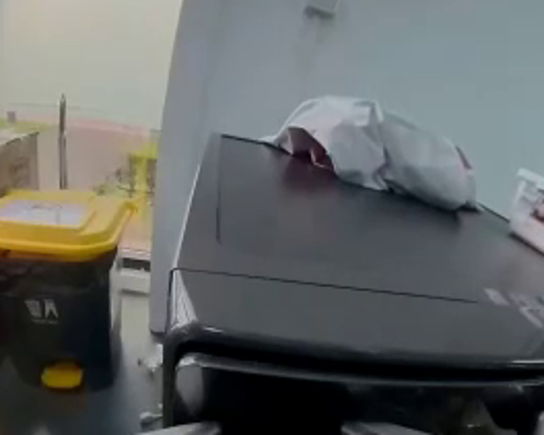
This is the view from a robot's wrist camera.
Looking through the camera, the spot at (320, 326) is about 4.5 in away.
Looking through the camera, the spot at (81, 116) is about 43.8 in away.
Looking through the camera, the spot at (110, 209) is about 31.9 in away.
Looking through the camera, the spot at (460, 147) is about 40.9 in away.
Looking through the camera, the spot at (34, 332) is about 27.0 in away.
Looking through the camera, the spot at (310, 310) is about 4.8 in away.
